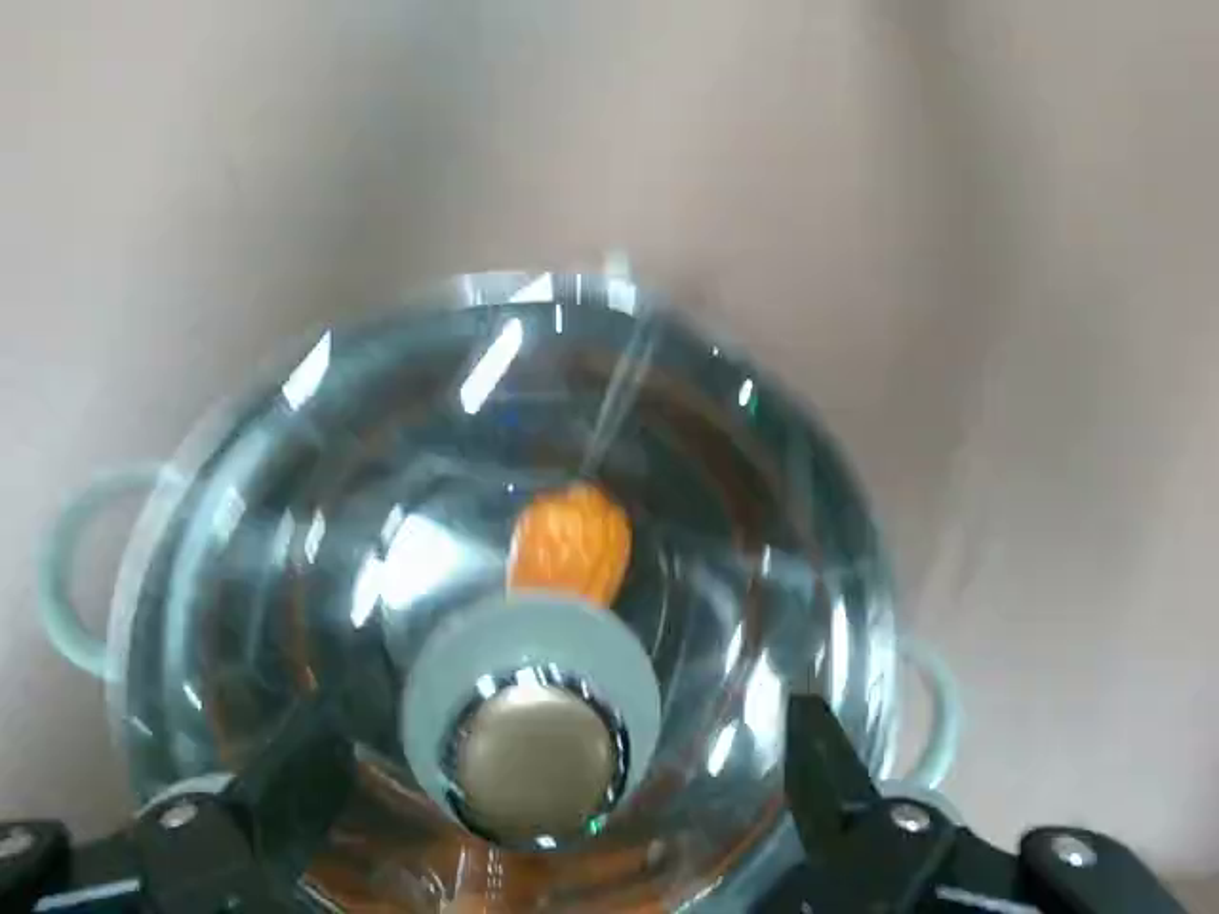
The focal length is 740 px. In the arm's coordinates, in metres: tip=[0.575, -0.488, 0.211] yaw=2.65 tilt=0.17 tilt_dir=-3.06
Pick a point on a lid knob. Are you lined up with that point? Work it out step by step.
Lid knob: pixel (532, 756)
Spot straight below the gripper: (568, 679)
Error right in the image ≈ -0.008 m
Error up in the image ≈ -0.017 m
Image right, in the arm's axes = (cos(yaw), sin(yaw)) = (cos(2.65), sin(2.65)) = (-0.882, 0.472)
Image up, in the arm's axes = (-sin(yaw), cos(yaw)) = (-0.472, -0.882)
Move = error right * image right + error up * image up = -0.008 * (-0.882, 0.472) + (-0.017) * (-0.472, -0.882) = (0.015, 0.011) m
Goal = tip + move = (0.575, -0.488) + (0.015, 0.011) = (0.590, -0.477) m
Distance to move = sqrt(0.015^2 + 0.011^2) = 0.019 m
Lined up (within 0.02 m)? 0.019 < 0.02, so yes
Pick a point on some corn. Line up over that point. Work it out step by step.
Corn: pixel (564, 539)
Spot straight below the gripper: (568, 679)
Error right in the image ≈ 0.005 m
Error up in the image ≈ 0.020 m
Image right, in the arm's axes = (cos(yaw), sin(yaw)) = (cos(2.65), sin(2.65)) = (-0.882, 0.472)
Image up, in the arm's axes = (-sin(yaw), cos(yaw)) = (-0.472, -0.882)
Move = error right * image right + error up * image up = 0.005 * (-0.882, 0.472) + 0.020 * (-0.472, -0.882) = (-0.014, -0.015) m
Goal = tip + move = (0.575, -0.488) + (-0.014, -0.015) = (0.561, -0.503) m
Distance to move = sqrt((-0.014)^2 + (-0.015)^2) = 0.021 m
Lined up before moving (within 0.02 m)? 0.021 >= 0.02, so no
